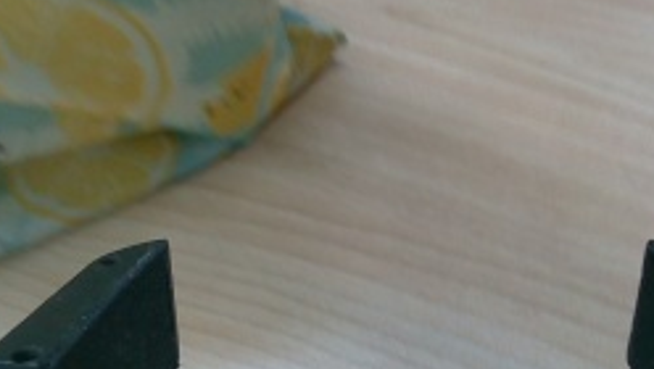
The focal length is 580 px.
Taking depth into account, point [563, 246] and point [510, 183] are 0.027 meters apart.
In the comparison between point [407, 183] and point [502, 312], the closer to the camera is point [502, 312].
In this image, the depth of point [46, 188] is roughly 0.172 meters.
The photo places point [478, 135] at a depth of 0.193 meters.
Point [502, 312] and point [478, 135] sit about 0.065 meters from each other.
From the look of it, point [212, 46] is 0.167 meters from the camera.
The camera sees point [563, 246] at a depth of 0.165 meters.
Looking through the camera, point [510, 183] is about 0.180 meters away.
